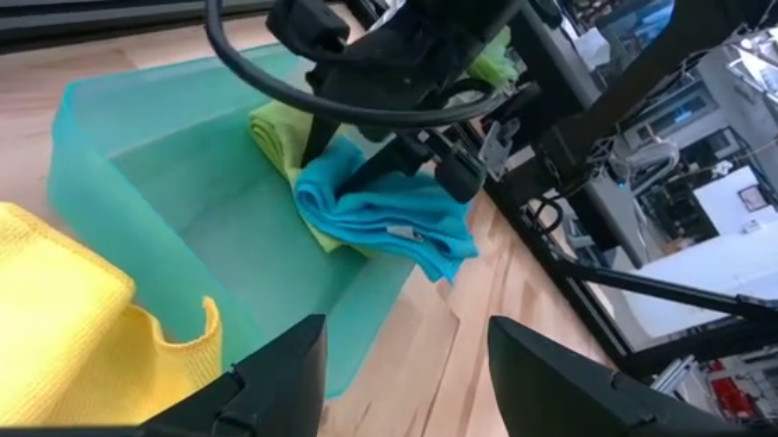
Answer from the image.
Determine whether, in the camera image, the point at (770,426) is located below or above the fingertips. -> below
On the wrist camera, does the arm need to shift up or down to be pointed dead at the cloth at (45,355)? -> down
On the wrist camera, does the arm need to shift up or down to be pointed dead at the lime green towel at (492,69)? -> up
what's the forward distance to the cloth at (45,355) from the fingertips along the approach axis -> 2.0 inches
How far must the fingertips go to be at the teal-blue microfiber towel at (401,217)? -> 8.8 inches
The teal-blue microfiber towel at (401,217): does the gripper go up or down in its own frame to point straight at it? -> down
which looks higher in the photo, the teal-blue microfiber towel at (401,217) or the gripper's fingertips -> the teal-blue microfiber towel at (401,217)
